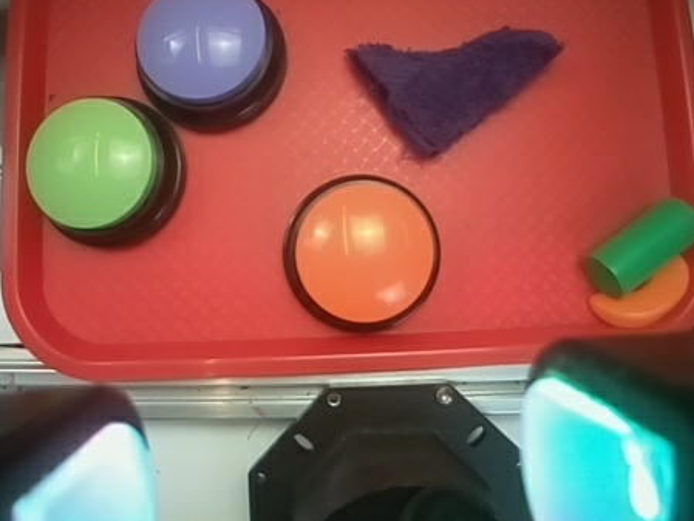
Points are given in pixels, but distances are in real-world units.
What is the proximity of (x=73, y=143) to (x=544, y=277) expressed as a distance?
274 mm

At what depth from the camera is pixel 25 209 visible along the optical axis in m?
0.289

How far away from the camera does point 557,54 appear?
30.0 centimetres

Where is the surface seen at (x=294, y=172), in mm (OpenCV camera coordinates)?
(-31, -52, 302)

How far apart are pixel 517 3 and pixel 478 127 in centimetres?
8.3

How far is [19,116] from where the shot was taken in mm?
286

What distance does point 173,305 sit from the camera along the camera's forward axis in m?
0.298

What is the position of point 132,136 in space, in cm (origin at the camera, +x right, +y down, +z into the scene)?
(-11.4, -6.5, 26.4)

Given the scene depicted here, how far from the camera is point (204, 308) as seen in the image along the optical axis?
298 millimetres

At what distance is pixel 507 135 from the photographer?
303mm

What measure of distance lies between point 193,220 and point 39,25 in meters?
0.158

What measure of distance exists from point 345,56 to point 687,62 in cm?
20.8

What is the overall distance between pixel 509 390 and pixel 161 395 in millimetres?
202

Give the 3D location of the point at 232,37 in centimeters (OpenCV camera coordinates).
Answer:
(-6.3, -12.2, 27.2)

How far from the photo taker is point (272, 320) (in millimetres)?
298

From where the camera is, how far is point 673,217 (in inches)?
11.07

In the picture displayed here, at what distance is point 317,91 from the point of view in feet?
0.992

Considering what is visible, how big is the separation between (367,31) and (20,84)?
21.0cm
